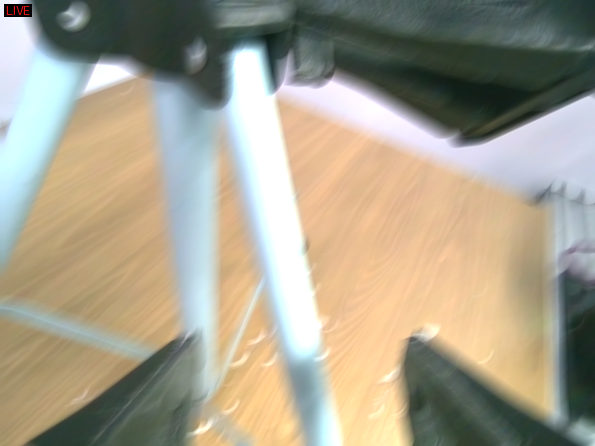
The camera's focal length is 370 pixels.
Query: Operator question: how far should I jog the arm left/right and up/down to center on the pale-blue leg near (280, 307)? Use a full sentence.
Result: In the plane perpendicular to the gripper's axis, the tool must move to align with the pale-blue leg near (280, 307) by 0.5 cm to the left and 0.9 cm up.
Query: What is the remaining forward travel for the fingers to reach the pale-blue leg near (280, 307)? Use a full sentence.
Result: Projected onto the approach axis, the distance from the fingertips to the pale-blue leg near (280, 307) comes to 1.0 cm.
